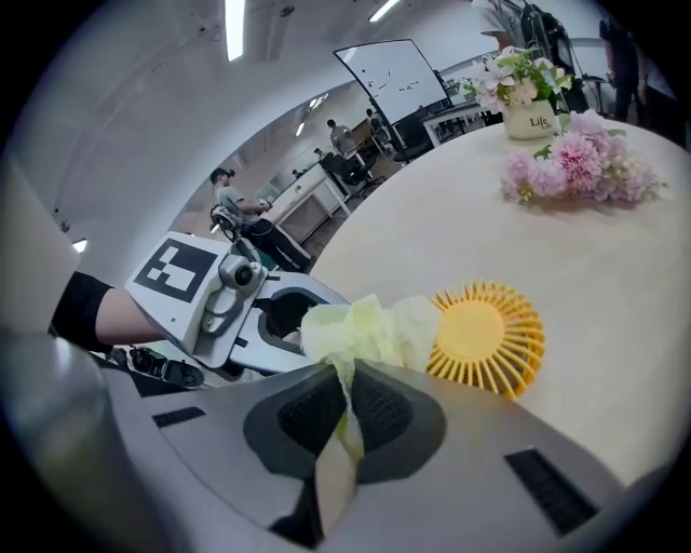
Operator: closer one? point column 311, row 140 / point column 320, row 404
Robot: Point column 320, row 404.
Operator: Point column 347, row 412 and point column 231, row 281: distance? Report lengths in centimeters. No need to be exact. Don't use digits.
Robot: Thirteen centimetres.
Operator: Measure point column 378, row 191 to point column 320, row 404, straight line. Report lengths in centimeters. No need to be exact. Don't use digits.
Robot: Forty-eight centimetres.
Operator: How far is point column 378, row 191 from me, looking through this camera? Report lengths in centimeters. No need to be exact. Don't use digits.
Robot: Forty-two centimetres.
